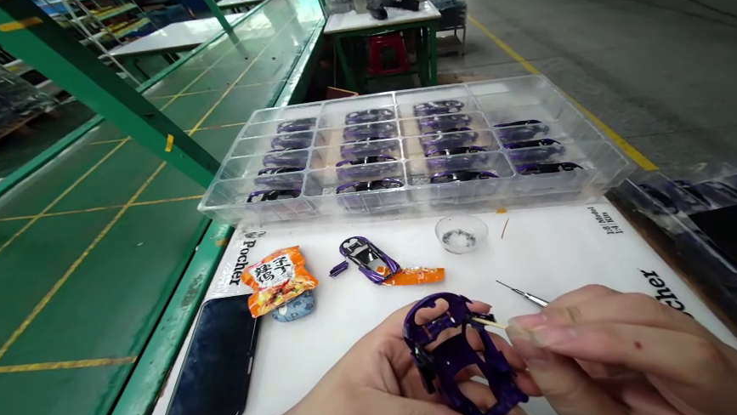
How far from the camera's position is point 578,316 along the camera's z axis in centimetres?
11.3

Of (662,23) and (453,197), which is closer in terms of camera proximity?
(453,197)

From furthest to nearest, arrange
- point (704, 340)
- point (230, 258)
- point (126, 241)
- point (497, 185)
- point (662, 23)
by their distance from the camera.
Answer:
point (662, 23)
point (126, 241)
point (230, 258)
point (497, 185)
point (704, 340)

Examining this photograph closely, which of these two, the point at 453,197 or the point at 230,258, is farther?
the point at 230,258

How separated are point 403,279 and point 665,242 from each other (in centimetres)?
51.2

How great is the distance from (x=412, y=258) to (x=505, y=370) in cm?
22.8

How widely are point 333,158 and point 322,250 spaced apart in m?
0.22

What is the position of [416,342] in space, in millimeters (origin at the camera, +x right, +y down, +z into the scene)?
(27, 98, 140)

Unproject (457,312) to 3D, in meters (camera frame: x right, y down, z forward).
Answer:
(0.053, 0.082, 0.149)

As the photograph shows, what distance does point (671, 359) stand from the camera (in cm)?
7.8

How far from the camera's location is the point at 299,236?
1.451ft

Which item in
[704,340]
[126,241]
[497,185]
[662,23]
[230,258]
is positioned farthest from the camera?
[662,23]

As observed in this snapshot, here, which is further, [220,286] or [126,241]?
[126,241]

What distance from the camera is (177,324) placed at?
14.80 inches

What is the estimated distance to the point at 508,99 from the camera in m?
0.56

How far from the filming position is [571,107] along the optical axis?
405mm

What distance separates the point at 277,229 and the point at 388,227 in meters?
0.19

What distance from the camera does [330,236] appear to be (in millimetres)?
429

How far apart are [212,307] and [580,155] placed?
603 millimetres

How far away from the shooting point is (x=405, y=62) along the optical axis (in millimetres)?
2360

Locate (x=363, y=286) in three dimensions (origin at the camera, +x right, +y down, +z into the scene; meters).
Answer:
(-0.004, 0.135, 0.341)

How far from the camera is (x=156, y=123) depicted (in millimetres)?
405

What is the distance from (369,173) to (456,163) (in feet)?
0.45
